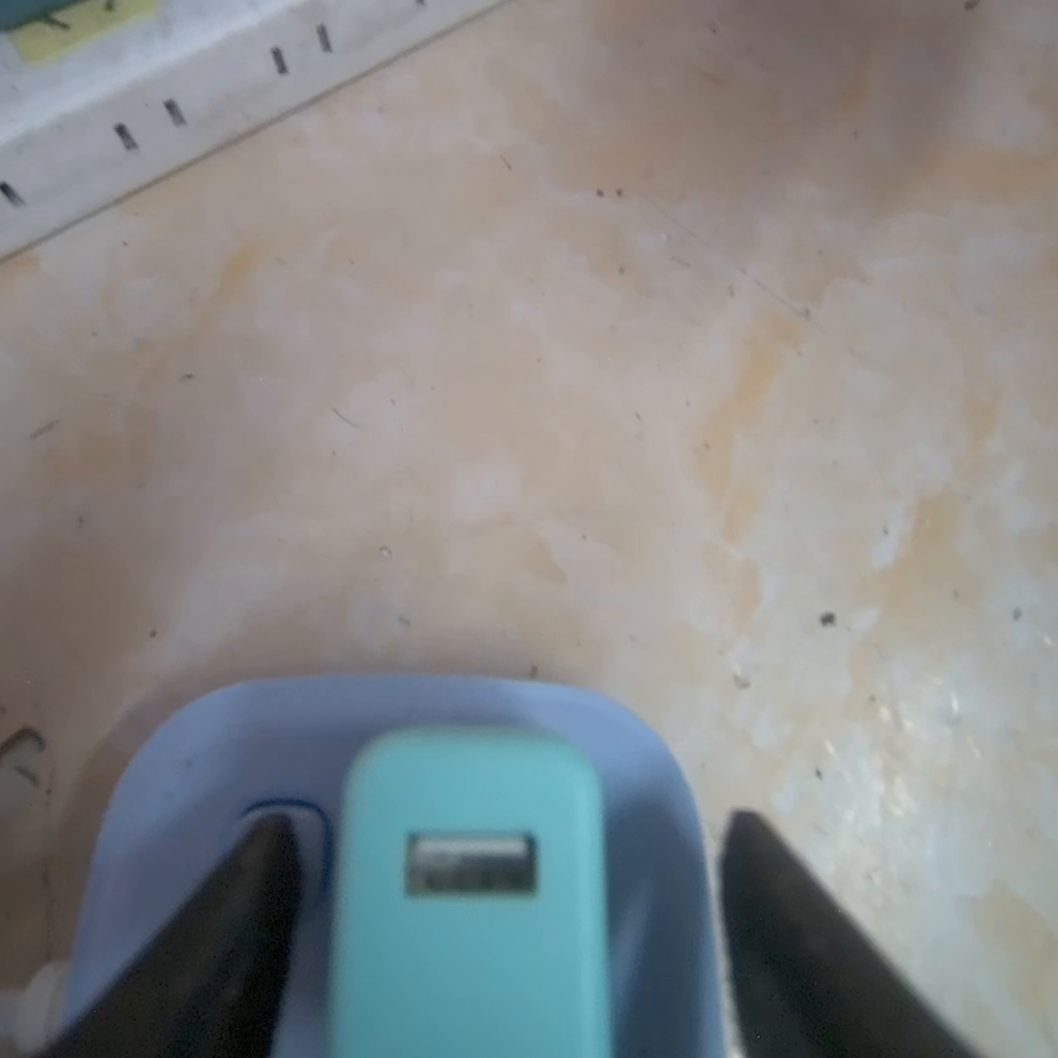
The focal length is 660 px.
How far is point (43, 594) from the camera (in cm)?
14.3
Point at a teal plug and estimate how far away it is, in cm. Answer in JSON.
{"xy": [467, 984], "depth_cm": 5.9}
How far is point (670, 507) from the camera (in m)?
0.152
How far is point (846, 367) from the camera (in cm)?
16.4
